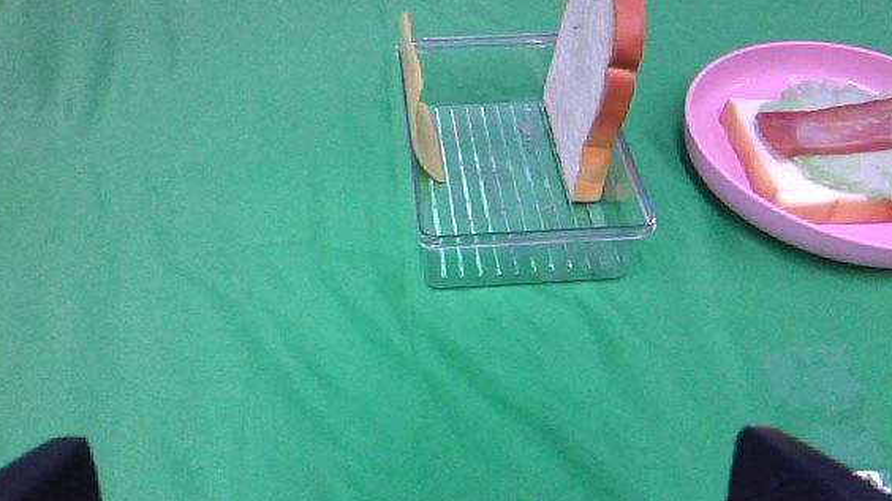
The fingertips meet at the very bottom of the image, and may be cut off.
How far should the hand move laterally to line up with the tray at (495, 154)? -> 0.063 m right
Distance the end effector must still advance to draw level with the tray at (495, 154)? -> Approx. 0.430 m
